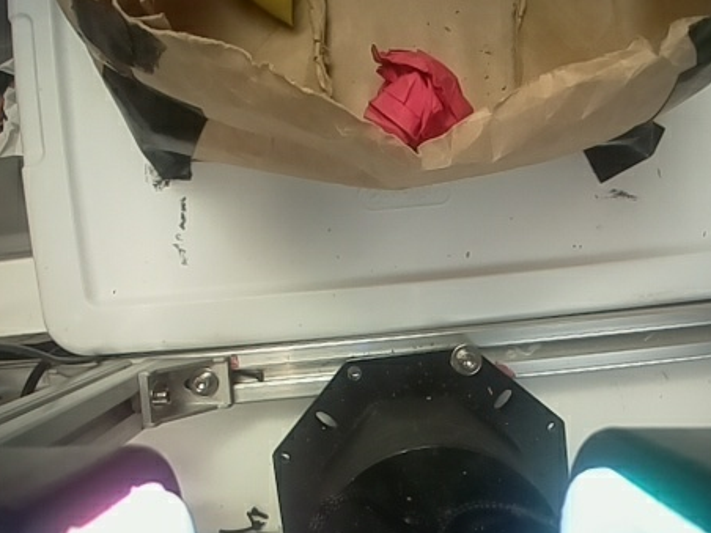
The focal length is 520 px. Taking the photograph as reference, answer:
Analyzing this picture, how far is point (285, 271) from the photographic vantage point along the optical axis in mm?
270

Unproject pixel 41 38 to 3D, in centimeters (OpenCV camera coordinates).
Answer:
(-16.8, -12.3, 27.2)

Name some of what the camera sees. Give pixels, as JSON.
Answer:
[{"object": "brown paper bag", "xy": [353, 132]}]

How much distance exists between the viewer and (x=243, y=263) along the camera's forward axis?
27.0cm

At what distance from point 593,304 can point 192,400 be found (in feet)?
0.70

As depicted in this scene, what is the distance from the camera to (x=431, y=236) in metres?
0.27

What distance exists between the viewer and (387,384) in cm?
25.7

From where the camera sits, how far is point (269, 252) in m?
0.27

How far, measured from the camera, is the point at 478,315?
0.877ft

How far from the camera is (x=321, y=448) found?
25.4 centimetres

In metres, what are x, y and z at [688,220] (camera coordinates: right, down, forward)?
(0.169, -0.024, 0.258)

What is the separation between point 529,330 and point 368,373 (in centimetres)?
8.7

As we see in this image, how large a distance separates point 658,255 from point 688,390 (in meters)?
0.09

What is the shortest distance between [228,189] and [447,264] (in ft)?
0.40

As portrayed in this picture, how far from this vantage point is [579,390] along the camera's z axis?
0.28 meters
